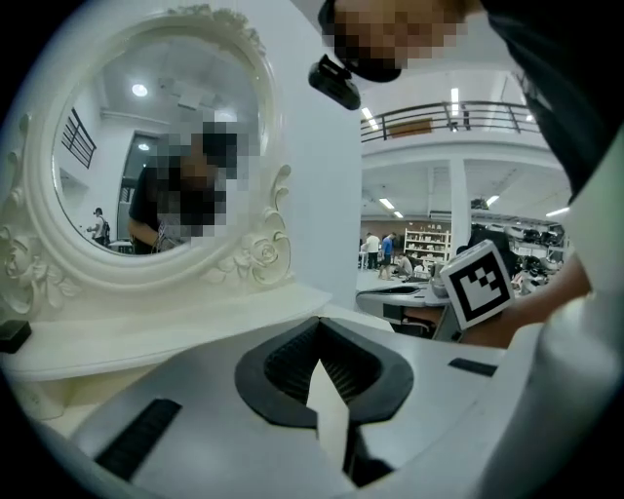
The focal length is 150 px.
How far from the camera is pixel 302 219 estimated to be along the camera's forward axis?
0.432 m

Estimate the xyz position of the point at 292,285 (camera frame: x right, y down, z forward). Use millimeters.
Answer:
(-61, 100, 399)

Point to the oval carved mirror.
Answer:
[146, 146]

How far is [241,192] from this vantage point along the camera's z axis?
10.67 inches

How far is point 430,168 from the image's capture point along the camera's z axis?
2060 millimetres

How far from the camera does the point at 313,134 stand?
42.5cm

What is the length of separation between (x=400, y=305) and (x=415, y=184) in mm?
3935

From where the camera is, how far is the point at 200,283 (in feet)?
0.760

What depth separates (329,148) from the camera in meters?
0.511

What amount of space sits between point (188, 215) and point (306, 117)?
18.15 inches

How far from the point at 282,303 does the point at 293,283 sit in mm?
123

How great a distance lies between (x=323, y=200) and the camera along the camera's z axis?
0.511 meters

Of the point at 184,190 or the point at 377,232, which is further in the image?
the point at 377,232

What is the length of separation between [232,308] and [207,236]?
5.58 inches

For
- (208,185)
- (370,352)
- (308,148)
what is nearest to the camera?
(370,352)

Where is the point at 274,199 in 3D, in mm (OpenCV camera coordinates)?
(-94, -119, 332)

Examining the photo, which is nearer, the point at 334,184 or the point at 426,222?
the point at 334,184

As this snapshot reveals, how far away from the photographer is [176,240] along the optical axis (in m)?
0.208
